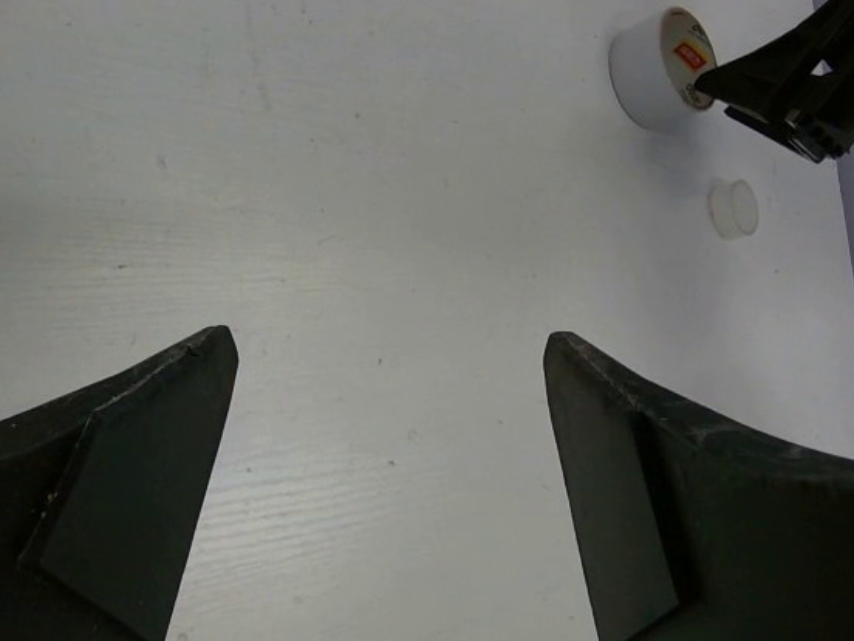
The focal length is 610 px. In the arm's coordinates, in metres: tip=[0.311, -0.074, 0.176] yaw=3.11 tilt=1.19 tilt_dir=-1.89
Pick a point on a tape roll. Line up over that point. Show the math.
Tape roll: pixel (661, 53)
Spot straight below the gripper: (197, 371)
Offset right in the image ≈ 0.303 m
Offset up in the image ≈ 0.241 m
Image right, in the arm's axes = (cos(yaw), sin(yaw)) = (cos(3.11), sin(3.11)) = (-1.000, 0.032)
Image up, in the arm's axes = (-sin(yaw), cos(yaw)) = (-0.032, -1.000)
Move = offset right × image right + offset up × image up = 0.303 × (-1.000, 0.032) + 0.241 × (-0.032, -1.000) = (-0.311, -0.231) m
Goal = tip + move = (0.311, -0.074) + (-0.311, -0.231) = (0.000, -0.305) m
Distance to move = √((-0.311)² + (-0.231)²) = 0.387 m
Already lined up (within 0.02 m)? 0.387 ≥ 0.02, so no
